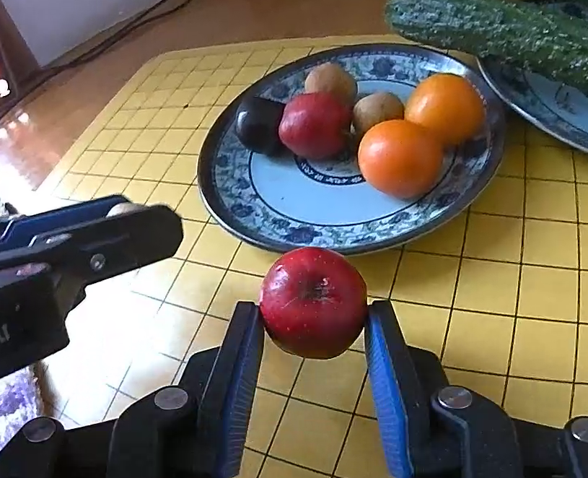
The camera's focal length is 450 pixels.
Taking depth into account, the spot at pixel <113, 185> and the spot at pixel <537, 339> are 0.236 metres apart.
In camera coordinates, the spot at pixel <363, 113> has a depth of 0.189 metres.
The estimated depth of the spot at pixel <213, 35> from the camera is 0.357 metres.
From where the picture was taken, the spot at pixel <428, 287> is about 0.157 metres away.
